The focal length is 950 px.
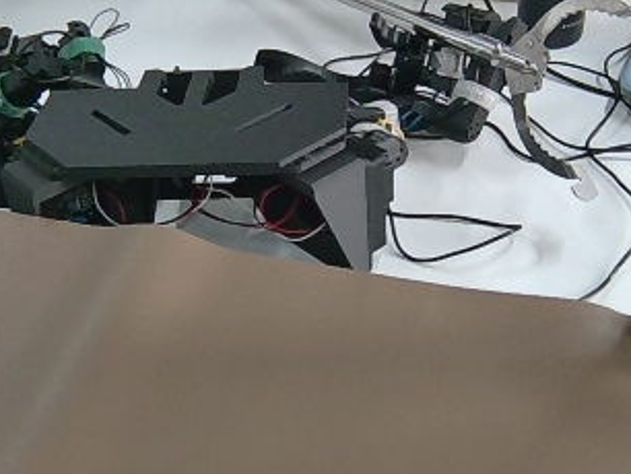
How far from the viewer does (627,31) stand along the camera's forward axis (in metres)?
1.019

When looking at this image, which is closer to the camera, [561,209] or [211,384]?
[211,384]

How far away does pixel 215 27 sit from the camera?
1086 mm

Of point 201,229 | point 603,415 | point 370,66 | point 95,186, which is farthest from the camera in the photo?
point 370,66

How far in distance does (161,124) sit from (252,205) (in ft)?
0.329

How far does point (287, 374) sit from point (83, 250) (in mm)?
184

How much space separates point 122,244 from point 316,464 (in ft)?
0.731

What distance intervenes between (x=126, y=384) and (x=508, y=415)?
0.221 metres

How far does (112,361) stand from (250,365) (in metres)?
0.085

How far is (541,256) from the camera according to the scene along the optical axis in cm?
77.2

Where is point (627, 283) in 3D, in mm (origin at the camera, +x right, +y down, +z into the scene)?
(243, 36, 743)

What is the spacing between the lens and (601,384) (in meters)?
0.540

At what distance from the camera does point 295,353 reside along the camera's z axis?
57.4cm

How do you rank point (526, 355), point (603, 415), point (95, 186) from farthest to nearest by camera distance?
1. point (95, 186)
2. point (526, 355)
3. point (603, 415)

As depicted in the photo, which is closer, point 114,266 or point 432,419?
point 432,419

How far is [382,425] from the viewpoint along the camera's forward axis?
1.740ft

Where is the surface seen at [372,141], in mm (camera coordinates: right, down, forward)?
(47, -79, 782)

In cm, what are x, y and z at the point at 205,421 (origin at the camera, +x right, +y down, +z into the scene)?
(-6.2, 10.4, 54.1)

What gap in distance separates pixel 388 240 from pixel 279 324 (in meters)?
0.228

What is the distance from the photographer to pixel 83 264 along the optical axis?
64.3cm

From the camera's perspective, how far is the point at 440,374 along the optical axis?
554mm

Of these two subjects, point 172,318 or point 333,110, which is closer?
point 172,318

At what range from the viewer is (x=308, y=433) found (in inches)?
20.88
